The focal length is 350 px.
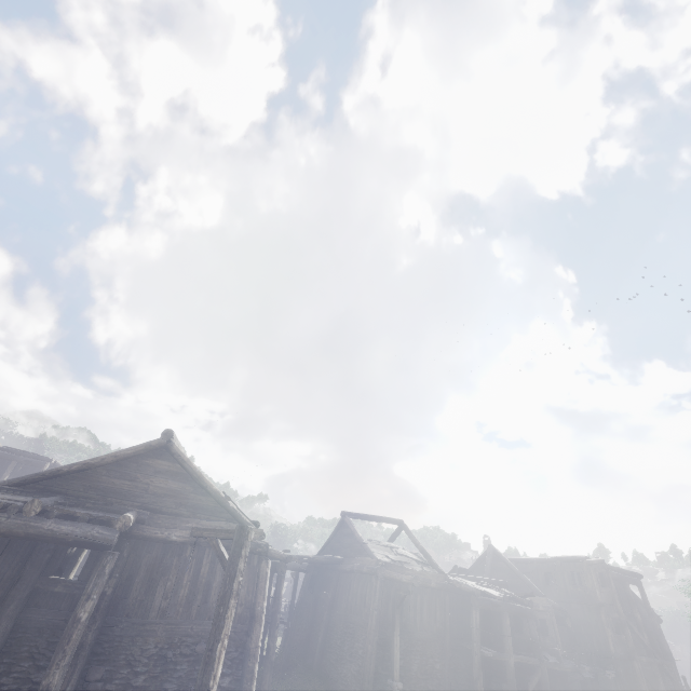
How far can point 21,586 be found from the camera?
9.73 meters

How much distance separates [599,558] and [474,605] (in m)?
16.2

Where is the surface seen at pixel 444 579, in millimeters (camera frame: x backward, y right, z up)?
(-21266, 6081, -14388)

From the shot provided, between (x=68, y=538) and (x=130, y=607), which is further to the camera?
(x=130, y=607)

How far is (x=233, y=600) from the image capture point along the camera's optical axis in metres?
6.89

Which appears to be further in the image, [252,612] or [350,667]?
[350,667]

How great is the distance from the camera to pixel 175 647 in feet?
34.8

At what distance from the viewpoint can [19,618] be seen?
9.59m

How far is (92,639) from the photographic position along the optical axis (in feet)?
32.2

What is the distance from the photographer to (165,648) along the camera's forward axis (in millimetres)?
10516

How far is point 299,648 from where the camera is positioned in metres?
22.8

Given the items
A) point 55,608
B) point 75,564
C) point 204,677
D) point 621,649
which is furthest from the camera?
point 621,649

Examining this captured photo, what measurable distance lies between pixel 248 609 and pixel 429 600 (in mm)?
13155

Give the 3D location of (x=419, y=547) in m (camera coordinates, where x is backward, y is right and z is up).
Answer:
(-23.75, 5.08, -13.92)

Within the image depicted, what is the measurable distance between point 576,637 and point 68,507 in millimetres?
34279

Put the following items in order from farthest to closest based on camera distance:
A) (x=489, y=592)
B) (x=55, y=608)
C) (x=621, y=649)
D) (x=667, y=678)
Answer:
(x=667, y=678), (x=621, y=649), (x=489, y=592), (x=55, y=608)

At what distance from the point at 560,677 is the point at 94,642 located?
1078 inches

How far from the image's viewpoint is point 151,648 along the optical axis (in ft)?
34.1

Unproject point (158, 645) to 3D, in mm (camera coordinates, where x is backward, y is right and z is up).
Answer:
(-10477, -5680, -9085)

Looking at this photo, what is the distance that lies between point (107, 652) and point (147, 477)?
4834 millimetres

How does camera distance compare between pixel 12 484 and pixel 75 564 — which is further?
pixel 75 564

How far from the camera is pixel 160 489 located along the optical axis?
12609 mm

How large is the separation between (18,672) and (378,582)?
15159mm
